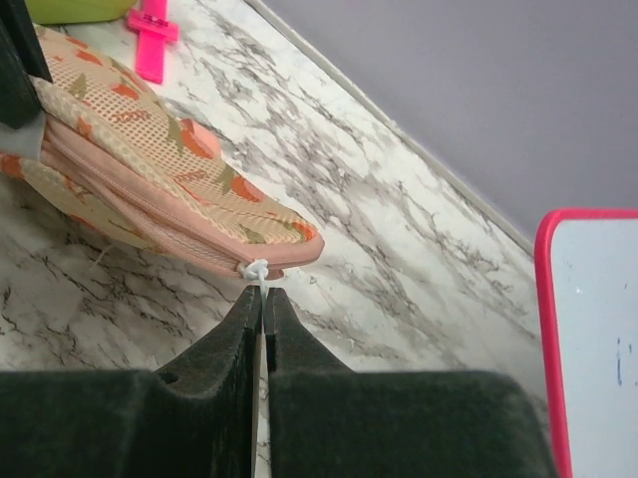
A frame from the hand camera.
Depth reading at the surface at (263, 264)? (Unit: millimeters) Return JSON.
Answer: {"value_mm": 145}
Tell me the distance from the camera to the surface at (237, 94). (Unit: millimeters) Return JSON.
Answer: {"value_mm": 447}
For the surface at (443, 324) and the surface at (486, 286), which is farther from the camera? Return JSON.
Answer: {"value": "surface at (486, 286)"}
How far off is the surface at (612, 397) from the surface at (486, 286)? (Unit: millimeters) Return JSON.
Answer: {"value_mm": 244}
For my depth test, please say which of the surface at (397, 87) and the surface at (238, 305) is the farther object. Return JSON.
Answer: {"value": "surface at (397, 87)"}
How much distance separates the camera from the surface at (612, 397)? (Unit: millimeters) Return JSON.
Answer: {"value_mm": 234}
